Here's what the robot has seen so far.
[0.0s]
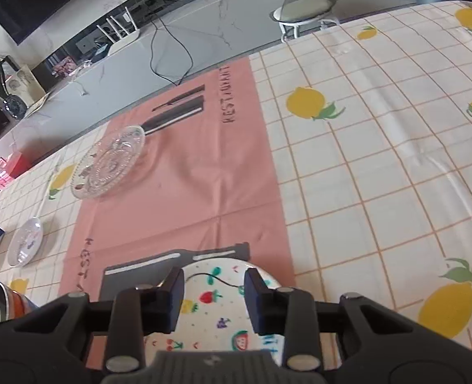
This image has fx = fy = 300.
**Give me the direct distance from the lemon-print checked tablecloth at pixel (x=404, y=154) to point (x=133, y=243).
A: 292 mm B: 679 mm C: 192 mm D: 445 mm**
A: 292 mm

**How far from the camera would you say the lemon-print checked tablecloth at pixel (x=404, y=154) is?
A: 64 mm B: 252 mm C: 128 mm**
B: 252 mm

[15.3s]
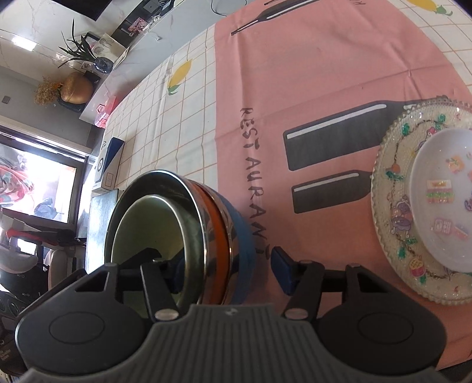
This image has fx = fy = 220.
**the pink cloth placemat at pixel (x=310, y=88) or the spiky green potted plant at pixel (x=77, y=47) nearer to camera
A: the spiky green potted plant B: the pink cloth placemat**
B: the pink cloth placemat

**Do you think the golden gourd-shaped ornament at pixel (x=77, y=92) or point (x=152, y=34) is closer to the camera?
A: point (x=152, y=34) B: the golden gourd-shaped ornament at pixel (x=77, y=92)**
A: point (x=152, y=34)

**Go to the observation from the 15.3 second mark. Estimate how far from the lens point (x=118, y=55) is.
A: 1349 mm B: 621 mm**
A: 1349 mm

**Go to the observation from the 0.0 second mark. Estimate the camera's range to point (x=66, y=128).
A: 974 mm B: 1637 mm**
B: 1637 mm

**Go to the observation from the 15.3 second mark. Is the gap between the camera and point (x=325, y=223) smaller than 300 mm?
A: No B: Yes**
B: Yes

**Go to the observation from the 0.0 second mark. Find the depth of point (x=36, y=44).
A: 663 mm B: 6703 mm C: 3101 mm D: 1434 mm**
D: 1434 mm

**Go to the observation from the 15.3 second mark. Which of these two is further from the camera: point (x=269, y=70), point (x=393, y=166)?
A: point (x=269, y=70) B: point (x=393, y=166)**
A: point (x=269, y=70)

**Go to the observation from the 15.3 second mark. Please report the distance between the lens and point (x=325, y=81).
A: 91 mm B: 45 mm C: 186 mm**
C: 186 mm

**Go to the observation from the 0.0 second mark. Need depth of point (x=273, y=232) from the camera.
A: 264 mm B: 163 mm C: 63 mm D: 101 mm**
A: 264 mm

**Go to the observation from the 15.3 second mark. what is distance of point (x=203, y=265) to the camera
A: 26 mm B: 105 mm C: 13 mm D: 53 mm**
B: 105 mm

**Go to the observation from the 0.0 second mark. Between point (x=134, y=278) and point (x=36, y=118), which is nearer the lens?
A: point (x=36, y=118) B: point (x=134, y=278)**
B: point (x=134, y=278)

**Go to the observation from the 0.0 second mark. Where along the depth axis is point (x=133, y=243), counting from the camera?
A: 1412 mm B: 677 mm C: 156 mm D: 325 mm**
D: 325 mm

